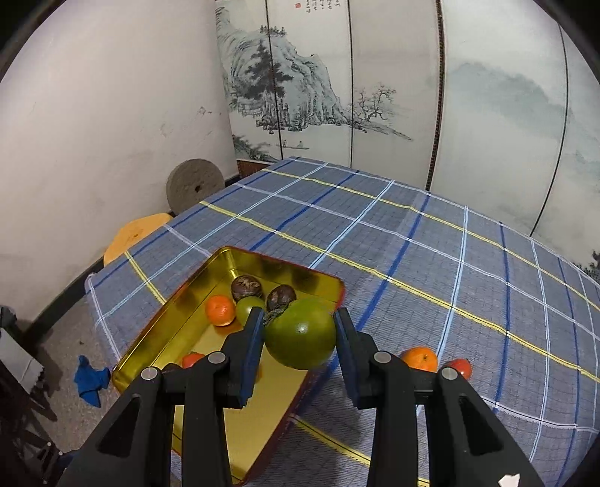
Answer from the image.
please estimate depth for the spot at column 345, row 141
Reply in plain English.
About 1107 millimetres from the camera.
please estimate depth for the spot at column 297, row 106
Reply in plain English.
About 1139 millimetres from the camera.
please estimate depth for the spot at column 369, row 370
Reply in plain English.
About 75 millimetres from the camera.
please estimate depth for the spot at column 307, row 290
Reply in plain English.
About 291 millimetres from the camera.
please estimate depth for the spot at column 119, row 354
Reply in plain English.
About 225 millimetres from the camera.
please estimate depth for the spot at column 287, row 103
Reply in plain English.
About 1154 millimetres from the camera.
